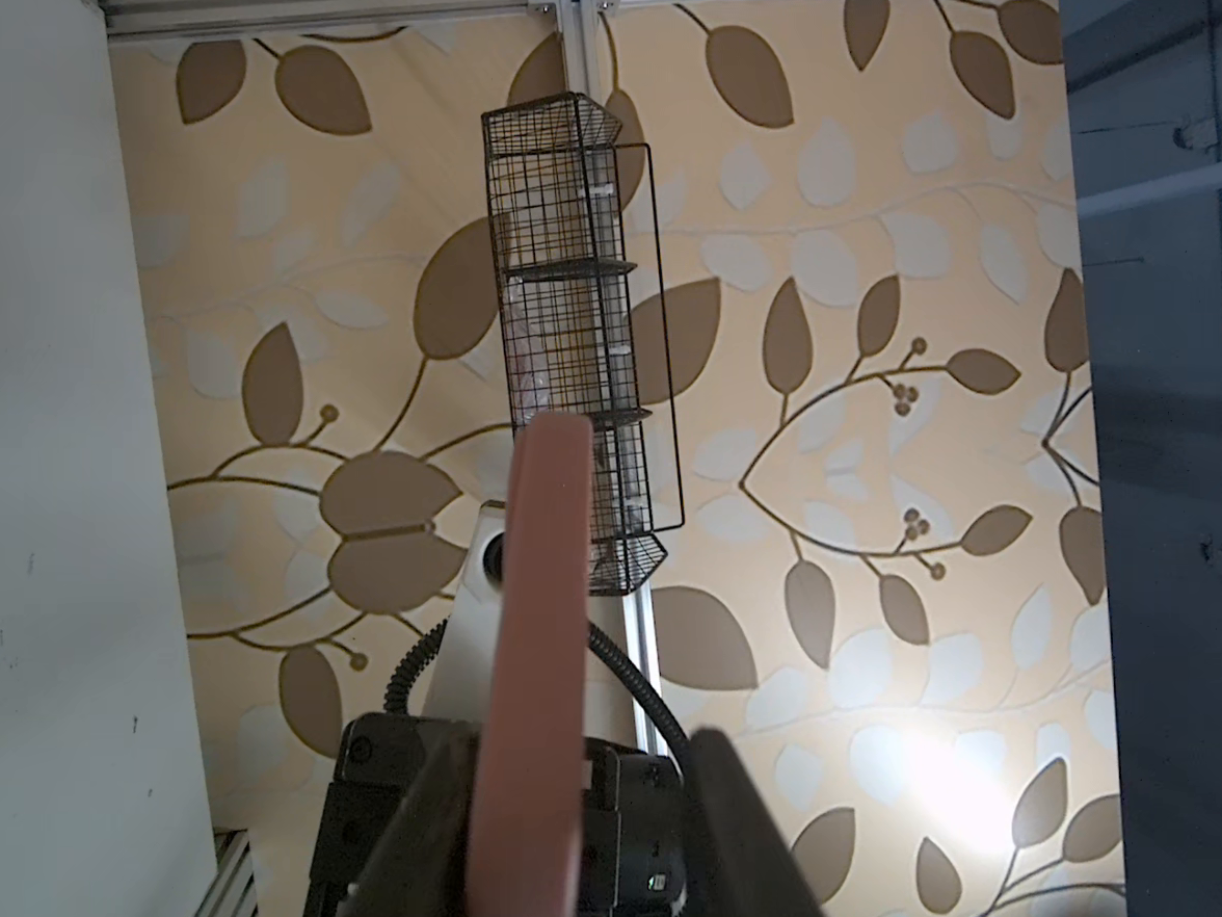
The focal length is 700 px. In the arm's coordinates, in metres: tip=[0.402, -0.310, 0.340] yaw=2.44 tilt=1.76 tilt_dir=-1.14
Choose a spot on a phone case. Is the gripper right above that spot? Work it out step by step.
Phone case: pixel (530, 667)
Spot straight below the gripper: left of the picture
Error right in the picture: about -0.005 m (as if seen from straight overhead; perspective puts the point's pixel right of the landing spot)
Error up in the picture: about -0.029 m
Picture right, in the arm's axes = (cos(yaw), sin(yaw)) = (cos(2.44), sin(2.44)) = (-0.764, 0.645)
Picture up, in the arm's axes = (-sin(yaw), cos(yaw)) = (-0.645, -0.764)
Move = error right * picture right + error up * picture up = -0.005 * (-0.764, 0.645) + (-0.029) * (-0.645, -0.764) = (0.023, 0.019) m
Target = tip + move = (0.402, -0.310) + (0.023, 0.019) = (0.425, -0.291) m
Distance to move = sqrt(0.023^2 + 0.019^2) = 0.030 m
Lined up (within 0.02 m)? 0.030 >= 0.02, so no
